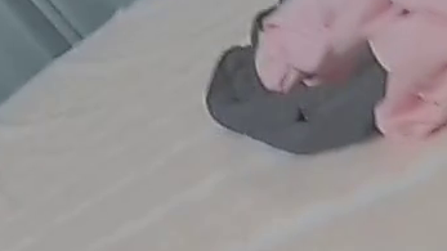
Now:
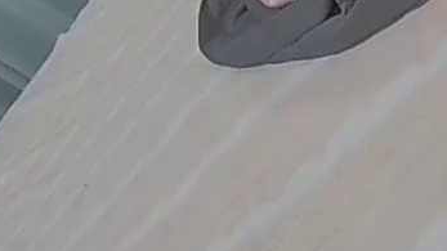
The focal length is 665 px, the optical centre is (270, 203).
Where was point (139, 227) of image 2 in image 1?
[106, 236]
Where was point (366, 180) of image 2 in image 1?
out of view
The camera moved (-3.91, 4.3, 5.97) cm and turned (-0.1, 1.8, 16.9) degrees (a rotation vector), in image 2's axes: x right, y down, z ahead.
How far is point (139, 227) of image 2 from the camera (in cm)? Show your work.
In image 1: (106, 236)
Lens distortion: small
With the camera's turn undone = (106, 236) rotated by (0.1, -1.8, -16.9) degrees = (101, 285)
Disparity in y = 285 - 227 = 58 px
Pixels from centre = 285 - 203 = 82 px
Depth = (focal length × move down - pixels from centre × move ahead) / disparity = (665 × 4.3 - 82 × 5.97) / 58 = (2859.5 - 489.54) / 58 = 2369.96 / 58 = 40.9 cm
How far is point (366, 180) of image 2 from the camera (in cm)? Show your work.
In image 1: out of view, so can't triangulate
Depth ≈ 24.6 cm
